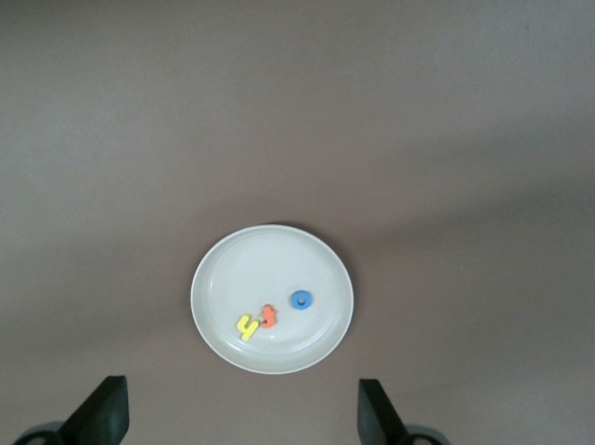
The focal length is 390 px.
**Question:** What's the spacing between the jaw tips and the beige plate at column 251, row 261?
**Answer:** Something like 325 mm.

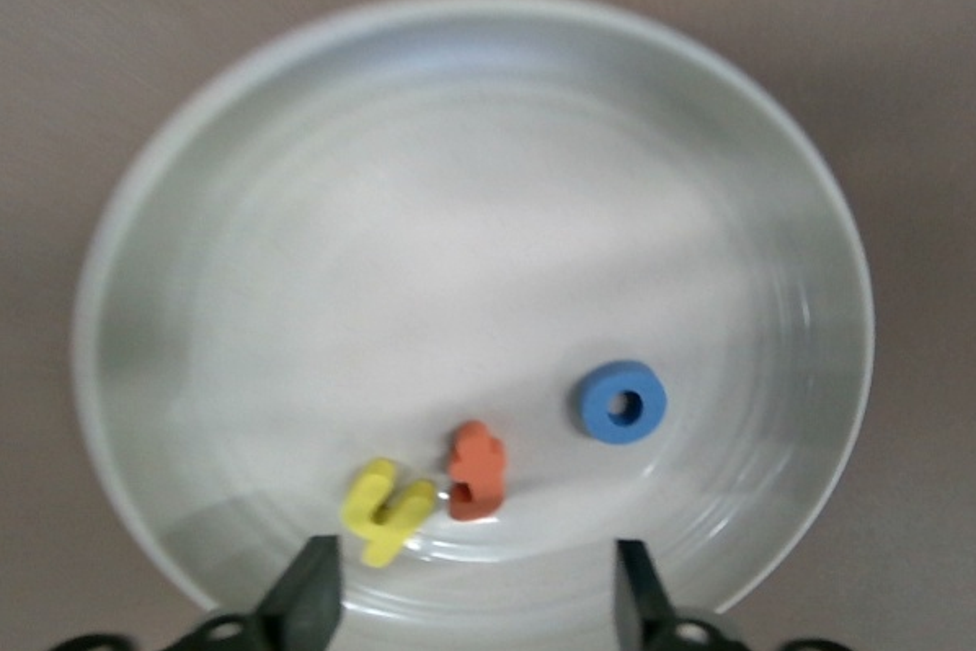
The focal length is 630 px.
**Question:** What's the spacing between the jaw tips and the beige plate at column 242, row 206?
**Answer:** Something like 108 mm.

